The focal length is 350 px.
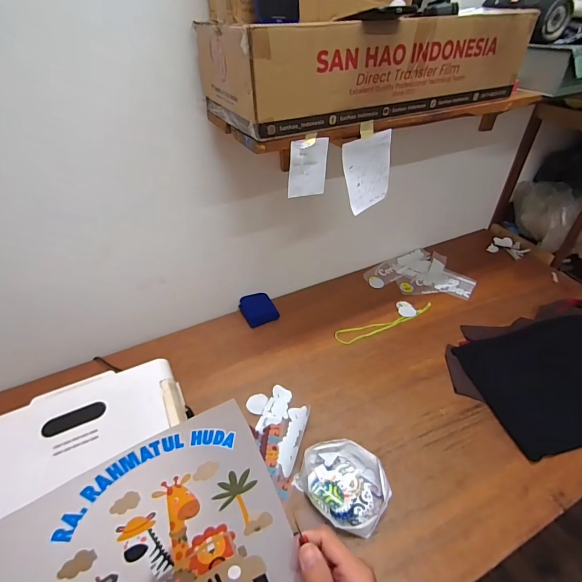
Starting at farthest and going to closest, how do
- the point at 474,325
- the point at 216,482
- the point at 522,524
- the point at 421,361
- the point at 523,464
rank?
the point at 474,325 → the point at 421,361 → the point at 523,464 → the point at 522,524 → the point at 216,482

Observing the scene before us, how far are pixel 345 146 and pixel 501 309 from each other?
905mm

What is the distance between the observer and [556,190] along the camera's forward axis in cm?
148.0

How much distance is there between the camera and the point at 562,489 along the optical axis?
2.594ft

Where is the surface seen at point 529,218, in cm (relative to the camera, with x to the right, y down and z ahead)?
(100.6, -30.5, 146.9)

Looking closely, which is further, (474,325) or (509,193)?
(509,193)

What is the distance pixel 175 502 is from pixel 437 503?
71.1 centimetres

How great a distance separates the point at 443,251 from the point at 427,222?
0.146 metres

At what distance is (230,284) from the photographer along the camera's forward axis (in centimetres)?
122.2

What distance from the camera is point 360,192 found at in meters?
0.738

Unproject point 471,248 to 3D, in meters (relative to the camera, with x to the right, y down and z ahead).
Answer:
(0.784, -0.184, 1.510)

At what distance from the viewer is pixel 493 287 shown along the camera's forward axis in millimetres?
1318

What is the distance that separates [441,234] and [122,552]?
1.532m

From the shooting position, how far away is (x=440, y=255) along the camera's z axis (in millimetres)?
1453

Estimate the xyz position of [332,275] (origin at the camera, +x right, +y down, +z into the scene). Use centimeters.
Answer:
(16.4, -6.0, 136.4)

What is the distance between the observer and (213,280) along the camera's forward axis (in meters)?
1.195

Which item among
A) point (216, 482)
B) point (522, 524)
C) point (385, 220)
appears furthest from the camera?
point (385, 220)

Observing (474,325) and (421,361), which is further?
(474,325)

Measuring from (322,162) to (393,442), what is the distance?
0.686 m

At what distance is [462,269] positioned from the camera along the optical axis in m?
1.416

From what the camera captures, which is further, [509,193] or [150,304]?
[509,193]

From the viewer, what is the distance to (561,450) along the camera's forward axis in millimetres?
842

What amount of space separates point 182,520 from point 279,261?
1015 millimetres
